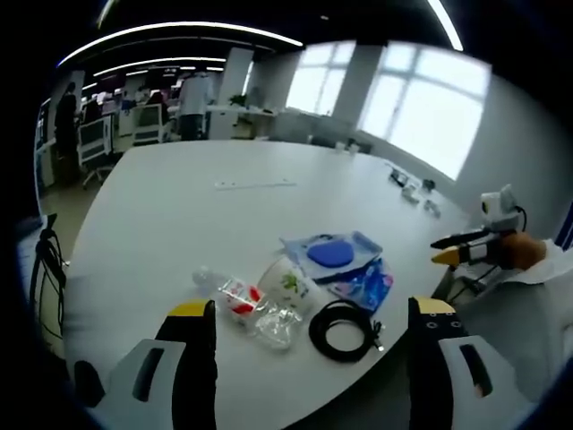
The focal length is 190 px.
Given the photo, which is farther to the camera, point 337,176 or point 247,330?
point 337,176

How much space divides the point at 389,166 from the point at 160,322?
188.8 cm

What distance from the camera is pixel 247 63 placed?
3961 millimetres

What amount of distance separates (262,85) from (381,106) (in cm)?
422.3

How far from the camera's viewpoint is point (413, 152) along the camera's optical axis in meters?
2.12

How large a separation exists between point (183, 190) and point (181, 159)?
280mm

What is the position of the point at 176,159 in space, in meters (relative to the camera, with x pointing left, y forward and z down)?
(0.542, 0.637, -0.262)

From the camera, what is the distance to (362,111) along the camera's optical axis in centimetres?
258.7

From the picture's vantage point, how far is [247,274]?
32.2 centimetres

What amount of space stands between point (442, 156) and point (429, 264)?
2.07 meters

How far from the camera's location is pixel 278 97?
425.7 cm

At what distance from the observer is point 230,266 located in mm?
325

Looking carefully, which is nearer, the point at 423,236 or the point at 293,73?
the point at 423,236

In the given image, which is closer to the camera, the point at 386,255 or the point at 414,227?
the point at 386,255

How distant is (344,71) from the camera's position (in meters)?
2.64

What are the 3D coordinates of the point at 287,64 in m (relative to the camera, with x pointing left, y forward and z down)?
(0.459, 3.752, -4.162)

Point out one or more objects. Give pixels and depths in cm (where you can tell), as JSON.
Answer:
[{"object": "paper cup", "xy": [288, 282], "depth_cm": 26.7}, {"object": "coiled black cable", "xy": [345, 330]}, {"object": "blue disc", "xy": [333, 253], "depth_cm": 40.3}, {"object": "crushed clear bottle", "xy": [228, 291]}, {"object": "blue wipes packet", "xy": [367, 285], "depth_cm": 33.3}, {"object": "thin white strip", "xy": [255, 184], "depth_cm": 60.8}]

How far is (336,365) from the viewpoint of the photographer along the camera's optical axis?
21.9cm
